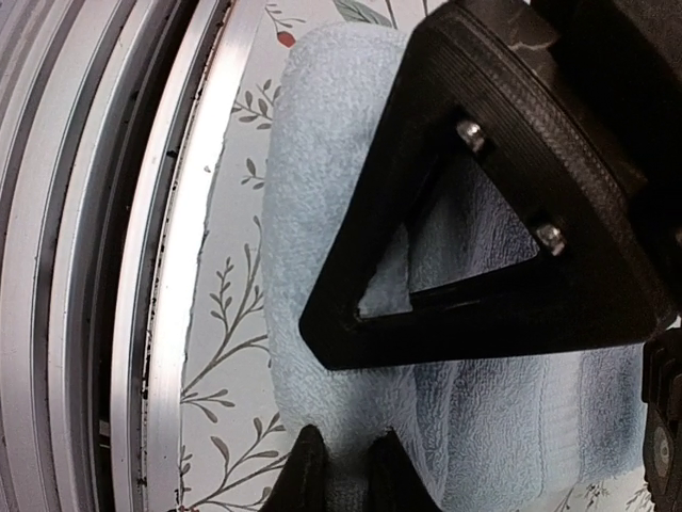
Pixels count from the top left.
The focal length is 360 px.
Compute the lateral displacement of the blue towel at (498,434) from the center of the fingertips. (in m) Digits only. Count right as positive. +0.061
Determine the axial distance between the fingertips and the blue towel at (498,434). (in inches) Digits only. 0.7
